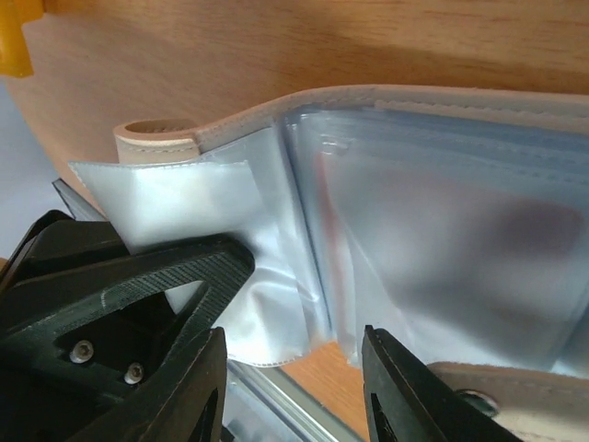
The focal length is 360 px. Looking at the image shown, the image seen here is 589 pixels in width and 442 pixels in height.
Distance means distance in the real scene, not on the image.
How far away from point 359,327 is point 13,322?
10.7 centimetres

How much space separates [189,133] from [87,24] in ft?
0.46

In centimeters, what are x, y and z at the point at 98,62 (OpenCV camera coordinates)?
(-10.3, -8.3, 19.0)

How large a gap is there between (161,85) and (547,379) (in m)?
0.17

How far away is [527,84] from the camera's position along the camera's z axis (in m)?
0.06

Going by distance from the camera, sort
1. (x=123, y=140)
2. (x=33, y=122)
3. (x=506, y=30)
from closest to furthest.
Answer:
1. (x=506, y=30)
2. (x=123, y=140)
3. (x=33, y=122)

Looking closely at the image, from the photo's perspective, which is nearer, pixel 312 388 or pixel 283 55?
pixel 283 55

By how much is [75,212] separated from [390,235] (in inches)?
22.57

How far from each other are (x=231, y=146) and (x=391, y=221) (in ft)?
0.14

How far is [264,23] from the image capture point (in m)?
0.10

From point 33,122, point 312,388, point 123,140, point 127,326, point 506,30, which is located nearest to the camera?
point 506,30

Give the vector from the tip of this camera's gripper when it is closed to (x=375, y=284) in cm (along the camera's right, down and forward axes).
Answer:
(2.4, -1.4, 1.0)

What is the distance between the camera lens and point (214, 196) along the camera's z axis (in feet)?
0.31

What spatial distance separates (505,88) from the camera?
0.07 m

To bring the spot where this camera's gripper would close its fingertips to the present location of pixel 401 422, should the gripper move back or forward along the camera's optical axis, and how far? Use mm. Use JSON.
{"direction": "back", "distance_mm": 29}

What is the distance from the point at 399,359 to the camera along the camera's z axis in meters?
0.07

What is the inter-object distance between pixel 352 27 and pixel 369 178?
1.33 inches

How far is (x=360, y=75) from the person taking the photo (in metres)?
0.09

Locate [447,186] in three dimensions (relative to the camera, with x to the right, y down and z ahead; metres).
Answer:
(0.031, -0.006, 0.072)

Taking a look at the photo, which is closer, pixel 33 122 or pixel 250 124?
pixel 250 124

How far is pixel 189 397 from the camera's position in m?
0.07

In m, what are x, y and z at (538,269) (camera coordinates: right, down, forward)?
(0.047, 0.010, 0.068)

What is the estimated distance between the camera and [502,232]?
6.9 cm

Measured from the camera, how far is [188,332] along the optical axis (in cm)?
12.4

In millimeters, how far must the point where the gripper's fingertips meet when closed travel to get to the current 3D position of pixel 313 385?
159

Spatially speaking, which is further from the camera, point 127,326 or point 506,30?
point 127,326

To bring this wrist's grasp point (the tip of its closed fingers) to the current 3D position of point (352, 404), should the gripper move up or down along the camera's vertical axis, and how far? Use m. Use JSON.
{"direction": "down", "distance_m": 0.072}
